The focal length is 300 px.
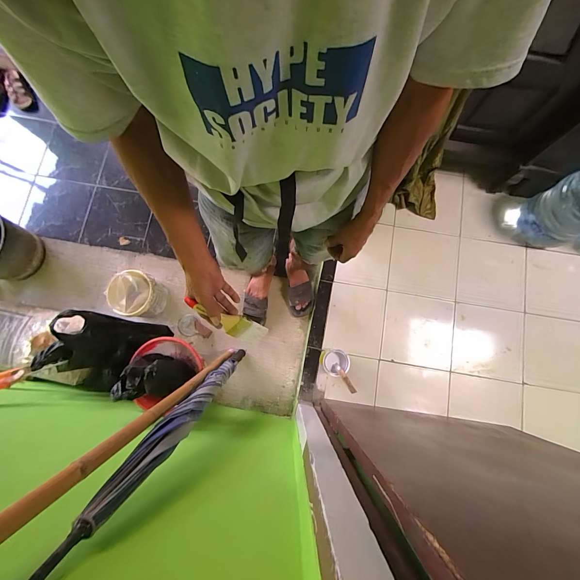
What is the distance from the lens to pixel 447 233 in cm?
142.0

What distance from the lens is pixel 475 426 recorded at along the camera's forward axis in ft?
3.541

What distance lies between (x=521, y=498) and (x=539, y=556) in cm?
12.6

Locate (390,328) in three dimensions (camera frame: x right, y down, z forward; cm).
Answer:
(44.4, 16.8, 133.1)

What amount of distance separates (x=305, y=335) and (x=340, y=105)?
3.790 feet

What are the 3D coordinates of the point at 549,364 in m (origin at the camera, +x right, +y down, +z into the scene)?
(1.211, 0.348, 1.411)

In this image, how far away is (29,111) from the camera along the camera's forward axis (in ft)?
4.953

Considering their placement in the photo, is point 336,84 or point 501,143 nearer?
point 336,84

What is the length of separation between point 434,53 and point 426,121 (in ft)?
0.332

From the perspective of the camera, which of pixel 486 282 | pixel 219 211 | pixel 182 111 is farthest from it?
pixel 486 282

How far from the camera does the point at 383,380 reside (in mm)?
1285

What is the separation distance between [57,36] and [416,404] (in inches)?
56.49

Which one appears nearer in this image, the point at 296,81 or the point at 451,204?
the point at 296,81

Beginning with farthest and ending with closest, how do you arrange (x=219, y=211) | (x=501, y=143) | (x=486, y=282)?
(x=486, y=282) > (x=501, y=143) > (x=219, y=211)

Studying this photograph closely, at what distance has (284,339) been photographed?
4.447 ft

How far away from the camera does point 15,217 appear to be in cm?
175.3

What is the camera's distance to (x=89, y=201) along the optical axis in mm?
1456

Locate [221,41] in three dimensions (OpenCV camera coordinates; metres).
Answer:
(-0.043, -0.157, 0.190)

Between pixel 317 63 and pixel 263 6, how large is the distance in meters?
0.054

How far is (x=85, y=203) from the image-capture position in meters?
1.450

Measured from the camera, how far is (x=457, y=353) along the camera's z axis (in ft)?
4.349

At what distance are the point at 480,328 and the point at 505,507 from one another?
0.705 m
